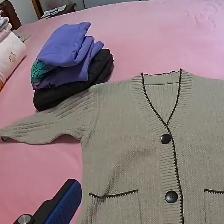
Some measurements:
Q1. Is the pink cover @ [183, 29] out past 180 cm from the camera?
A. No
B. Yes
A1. A

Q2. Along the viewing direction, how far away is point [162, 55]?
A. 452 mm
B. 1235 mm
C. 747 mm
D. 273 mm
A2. C

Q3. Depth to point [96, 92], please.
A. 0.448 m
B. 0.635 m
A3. B

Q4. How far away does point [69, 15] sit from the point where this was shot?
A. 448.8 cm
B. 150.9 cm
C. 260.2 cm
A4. B

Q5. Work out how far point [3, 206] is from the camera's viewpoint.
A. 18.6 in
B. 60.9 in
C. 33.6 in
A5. A

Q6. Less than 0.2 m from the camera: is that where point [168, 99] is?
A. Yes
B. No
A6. B

